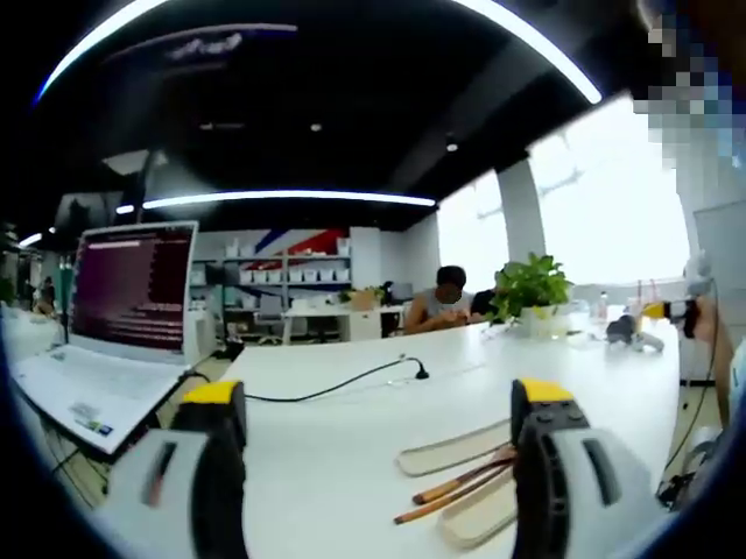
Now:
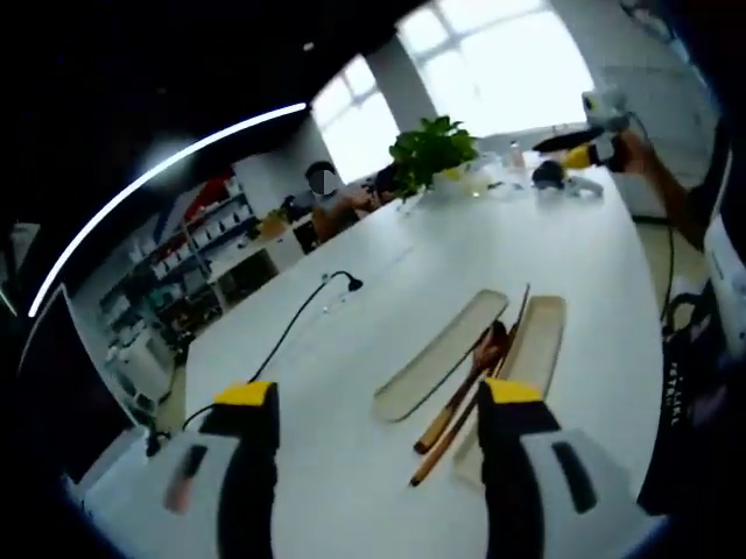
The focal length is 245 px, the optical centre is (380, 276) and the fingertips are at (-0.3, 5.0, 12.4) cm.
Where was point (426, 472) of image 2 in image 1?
[413, 517]
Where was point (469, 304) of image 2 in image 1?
[508, 419]
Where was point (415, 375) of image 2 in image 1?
[442, 451]
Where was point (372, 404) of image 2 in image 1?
[396, 457]
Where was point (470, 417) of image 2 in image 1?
[472, 492]
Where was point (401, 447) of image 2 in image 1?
[402, 494]
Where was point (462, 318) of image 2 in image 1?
[496, 427]
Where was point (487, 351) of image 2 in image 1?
[508, 452]
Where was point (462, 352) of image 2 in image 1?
[486, 449]
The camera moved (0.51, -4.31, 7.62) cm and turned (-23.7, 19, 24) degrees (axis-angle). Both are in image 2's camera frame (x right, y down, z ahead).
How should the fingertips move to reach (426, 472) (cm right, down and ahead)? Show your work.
In image 1: (413, 517)
Lens distortion: too large to triangulate
Depth: about 16.6 cm
Right of the camera: about 4.2 cm
Down from the camera: about 17.9 cm
Offset = (right, down, depth) - fingertips = (4.2, 17.9, 16.6) - (-0.3, 5.0, 12.4) = (4.5, 12.9, 4.2) cm
Between the fingers? no
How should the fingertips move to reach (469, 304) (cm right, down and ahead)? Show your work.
In image 1: (508, 419)
Lens distortion: too large to triangulate
Depth: about 35.4 cm
Right of the camera: about 13.6 cm
Down from the camera: about 4.2 cm
Offset = (right, down, depth) - fingertips = (13.6, 4.2, 35.4) - (-0.3, 5.0, 12.4) = (13.9, -0.8, 23.0) cm
Between the fingers? no
